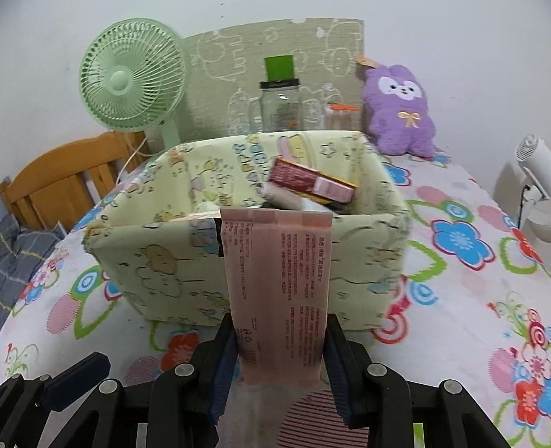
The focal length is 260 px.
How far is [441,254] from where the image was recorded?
0.715 feet

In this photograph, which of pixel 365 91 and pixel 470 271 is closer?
pixel 470 271

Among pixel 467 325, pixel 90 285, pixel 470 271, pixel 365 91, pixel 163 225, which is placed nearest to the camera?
pixel 163 225

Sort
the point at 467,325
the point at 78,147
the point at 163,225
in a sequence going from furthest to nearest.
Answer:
the point at 78,147, the point at 467,325, the point at 163,225

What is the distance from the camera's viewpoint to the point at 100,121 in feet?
1.252

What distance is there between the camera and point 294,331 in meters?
0.097

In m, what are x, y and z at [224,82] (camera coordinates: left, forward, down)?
(0.117, 0.534, -0.334)

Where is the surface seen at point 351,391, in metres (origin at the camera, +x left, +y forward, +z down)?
(-0.023, 0.064, 0.050)

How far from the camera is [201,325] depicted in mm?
187

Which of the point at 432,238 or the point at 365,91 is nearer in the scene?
the point at 432,238

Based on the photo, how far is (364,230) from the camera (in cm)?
11.3

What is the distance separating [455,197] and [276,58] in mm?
367

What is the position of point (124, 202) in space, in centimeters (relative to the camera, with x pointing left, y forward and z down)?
(11.7, 17.7, -2.0)

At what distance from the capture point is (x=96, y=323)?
0.642 ft

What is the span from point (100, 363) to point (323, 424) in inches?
5.54

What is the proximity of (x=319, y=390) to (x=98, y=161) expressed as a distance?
79.7cm

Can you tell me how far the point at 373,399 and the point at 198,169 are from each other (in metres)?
0.258

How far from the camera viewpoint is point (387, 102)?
421 millimetres

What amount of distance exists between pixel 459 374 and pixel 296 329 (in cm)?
13.5

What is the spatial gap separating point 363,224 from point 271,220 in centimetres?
4.7

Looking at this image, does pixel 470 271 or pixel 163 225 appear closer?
pixel 163 225

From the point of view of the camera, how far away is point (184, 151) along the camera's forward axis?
0.255 m

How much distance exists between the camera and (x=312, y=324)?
96 mm
